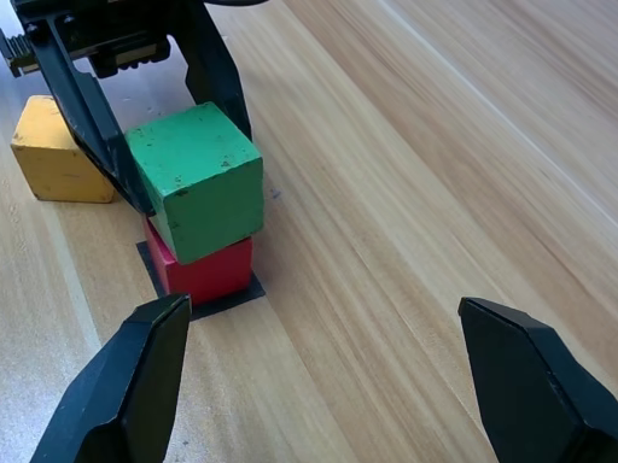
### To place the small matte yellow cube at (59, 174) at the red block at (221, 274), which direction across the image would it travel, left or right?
Right

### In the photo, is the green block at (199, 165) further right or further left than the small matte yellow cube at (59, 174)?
Right

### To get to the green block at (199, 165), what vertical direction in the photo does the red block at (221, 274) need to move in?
Up

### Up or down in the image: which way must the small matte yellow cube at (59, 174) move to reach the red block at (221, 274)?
Down

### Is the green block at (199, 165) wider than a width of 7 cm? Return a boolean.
False

